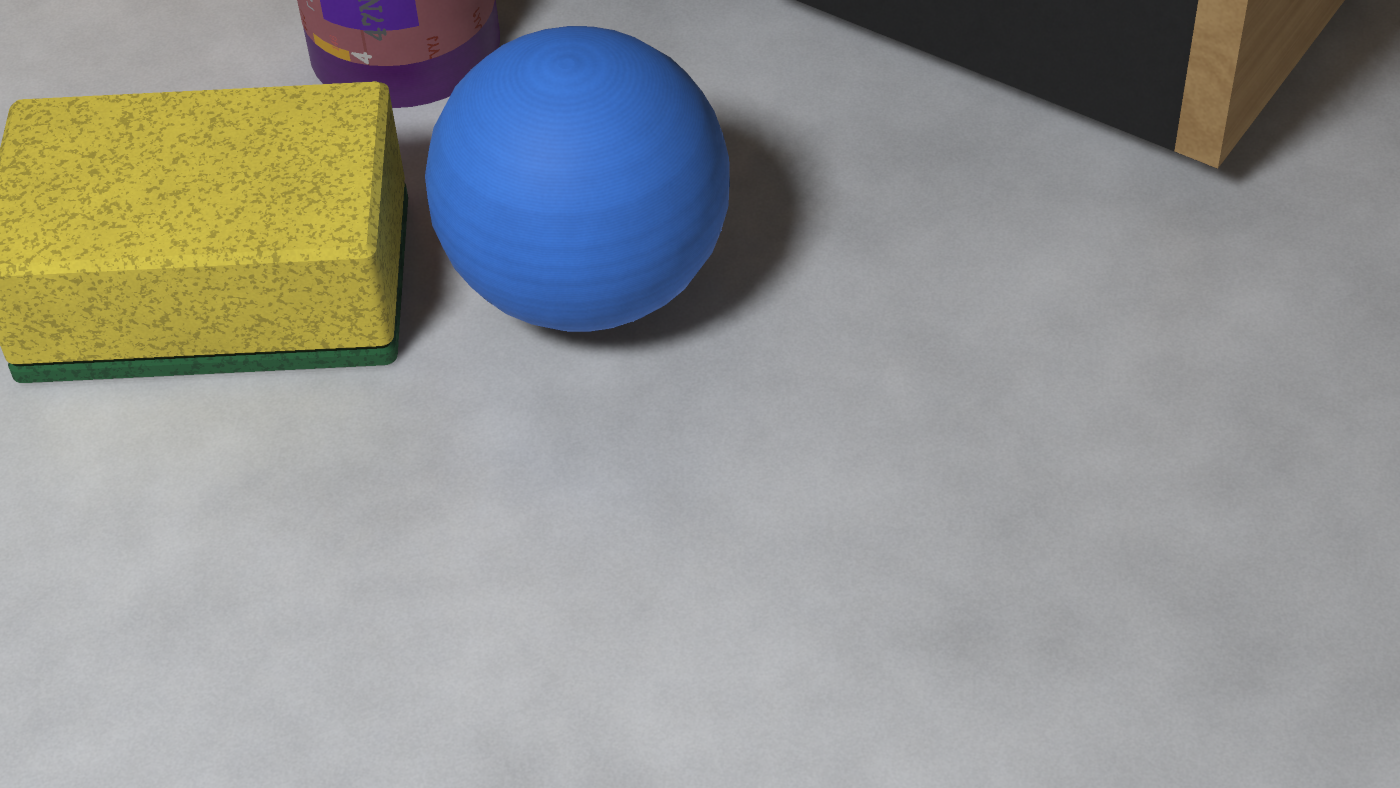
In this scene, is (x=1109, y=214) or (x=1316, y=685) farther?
(x=1109, y=214)

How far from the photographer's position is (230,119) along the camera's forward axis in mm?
574

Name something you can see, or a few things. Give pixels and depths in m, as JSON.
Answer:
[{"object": "ball", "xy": [577, 178], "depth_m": 0.525}]

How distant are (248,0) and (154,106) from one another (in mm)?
98

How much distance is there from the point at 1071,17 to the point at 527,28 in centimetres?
15.7

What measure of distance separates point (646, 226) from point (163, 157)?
0.405 ft

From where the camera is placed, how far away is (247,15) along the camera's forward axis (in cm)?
66.2

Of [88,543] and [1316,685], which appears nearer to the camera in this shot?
[1316,685]

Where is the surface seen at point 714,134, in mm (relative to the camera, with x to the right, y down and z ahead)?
(3, -61, 548)

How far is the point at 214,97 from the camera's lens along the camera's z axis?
1.901ft

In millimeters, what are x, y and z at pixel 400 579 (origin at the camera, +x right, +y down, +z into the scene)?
(-68, 42, 530)

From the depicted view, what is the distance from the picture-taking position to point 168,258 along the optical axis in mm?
544

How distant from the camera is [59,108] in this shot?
0.579 meters

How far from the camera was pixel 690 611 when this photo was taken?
0.521 metres

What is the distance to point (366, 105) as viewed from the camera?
575 millimetres

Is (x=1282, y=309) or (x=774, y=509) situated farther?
(x=1282, y=309)

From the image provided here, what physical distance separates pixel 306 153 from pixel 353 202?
0.022 metres

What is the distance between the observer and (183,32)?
0.659m
